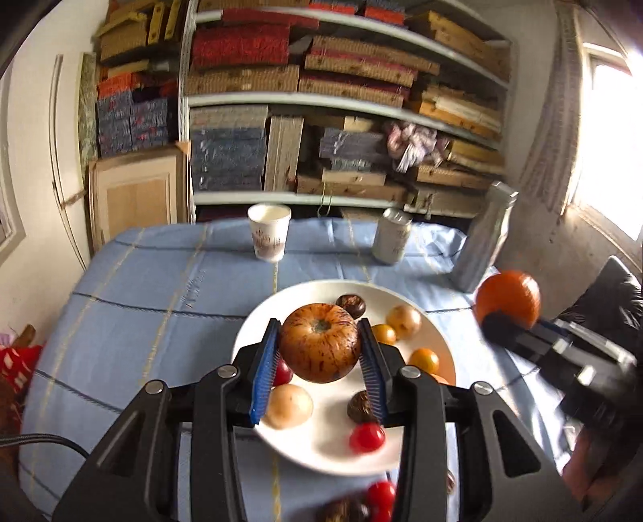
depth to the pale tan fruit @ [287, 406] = 195 millimetres
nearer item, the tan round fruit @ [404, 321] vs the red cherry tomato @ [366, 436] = the red cherry tomato
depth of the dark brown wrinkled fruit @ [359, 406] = 208 millimetres
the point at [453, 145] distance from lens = 1107 millimetres
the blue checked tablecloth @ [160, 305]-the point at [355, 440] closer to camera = the point at [355, 440]
